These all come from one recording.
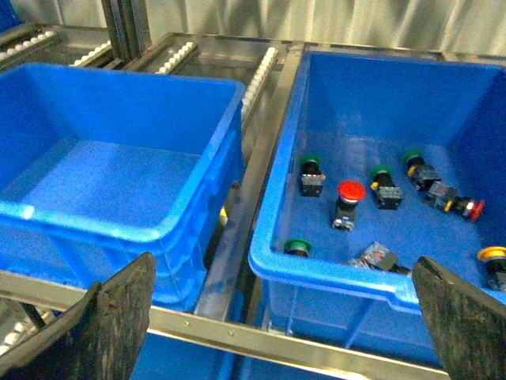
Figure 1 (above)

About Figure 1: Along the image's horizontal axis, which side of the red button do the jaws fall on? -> left
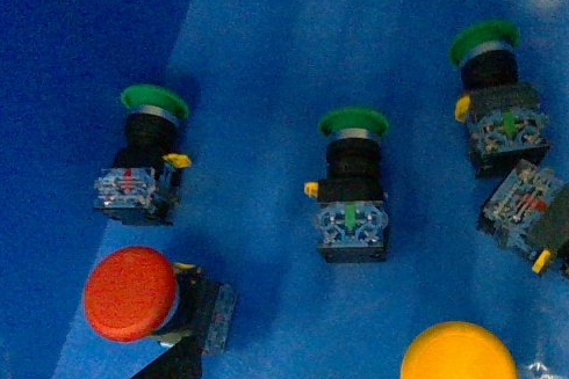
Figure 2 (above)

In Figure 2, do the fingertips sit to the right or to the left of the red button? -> right
